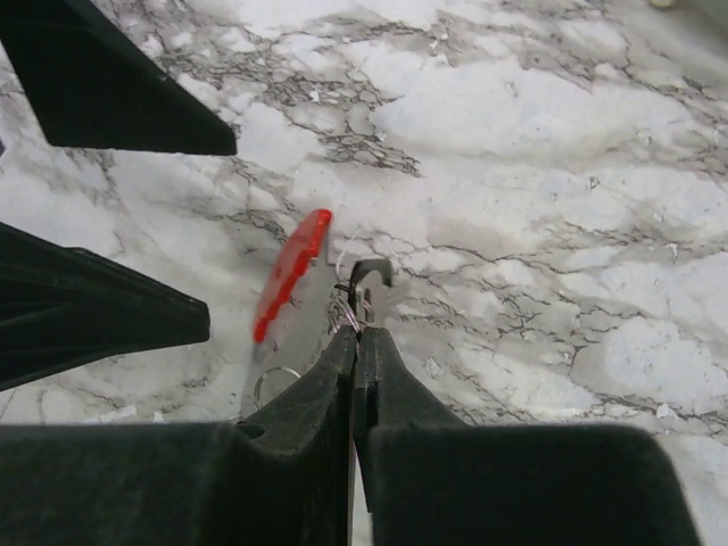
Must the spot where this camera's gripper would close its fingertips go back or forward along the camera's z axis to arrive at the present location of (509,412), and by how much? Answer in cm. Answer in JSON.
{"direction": "forward", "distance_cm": 11.1}

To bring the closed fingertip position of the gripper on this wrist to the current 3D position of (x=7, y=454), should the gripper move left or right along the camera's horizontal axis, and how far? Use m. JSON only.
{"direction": "left", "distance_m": 0.023}

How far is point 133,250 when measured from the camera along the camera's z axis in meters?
0.317

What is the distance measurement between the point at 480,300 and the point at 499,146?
0.098m

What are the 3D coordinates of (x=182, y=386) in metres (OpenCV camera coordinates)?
(-0.105, 0.066, 0.289)

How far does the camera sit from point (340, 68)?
0.331 meters

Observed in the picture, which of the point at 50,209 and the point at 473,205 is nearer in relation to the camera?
the point at 473,205

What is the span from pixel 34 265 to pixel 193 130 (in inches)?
4.09

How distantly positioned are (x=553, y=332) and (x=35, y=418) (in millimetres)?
305

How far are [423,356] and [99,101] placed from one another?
194 millimetres

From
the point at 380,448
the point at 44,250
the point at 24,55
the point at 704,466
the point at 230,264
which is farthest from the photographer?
the point at 230,264

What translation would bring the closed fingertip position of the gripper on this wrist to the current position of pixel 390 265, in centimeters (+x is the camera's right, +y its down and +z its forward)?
(1.6, -2.4, 13.2)

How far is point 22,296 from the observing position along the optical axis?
121 millimetres

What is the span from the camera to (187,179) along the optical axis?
32.5 cm

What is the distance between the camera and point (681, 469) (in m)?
0.240

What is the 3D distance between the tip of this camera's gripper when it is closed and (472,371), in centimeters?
13.8

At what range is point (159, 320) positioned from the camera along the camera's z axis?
0.143 m

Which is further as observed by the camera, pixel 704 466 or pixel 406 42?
pixel 406 42

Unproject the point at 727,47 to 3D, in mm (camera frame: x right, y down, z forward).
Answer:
(228, -142, 297)

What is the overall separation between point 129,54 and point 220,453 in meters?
0.191

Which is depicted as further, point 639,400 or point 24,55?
point 639,400

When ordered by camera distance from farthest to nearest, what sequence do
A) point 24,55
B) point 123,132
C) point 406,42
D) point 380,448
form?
1. point 406,42
2. point 123,132
3. point 24,55
4. point 380,448

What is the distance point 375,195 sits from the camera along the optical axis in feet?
0.996

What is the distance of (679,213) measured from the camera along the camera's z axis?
274mm

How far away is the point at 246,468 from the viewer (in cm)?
3.7

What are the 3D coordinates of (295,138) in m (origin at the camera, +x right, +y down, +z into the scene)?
(-0.044, -0.087, 0.322)

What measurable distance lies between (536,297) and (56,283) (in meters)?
0.229
